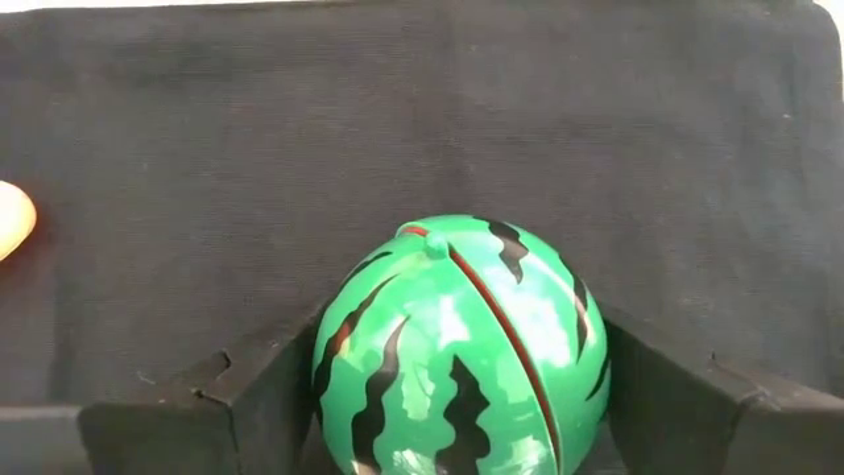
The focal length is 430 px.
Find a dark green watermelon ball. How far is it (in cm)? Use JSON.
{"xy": [459, 346], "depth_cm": 6.6}
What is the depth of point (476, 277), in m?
0.072
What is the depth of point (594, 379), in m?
0.075
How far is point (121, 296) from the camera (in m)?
0.116
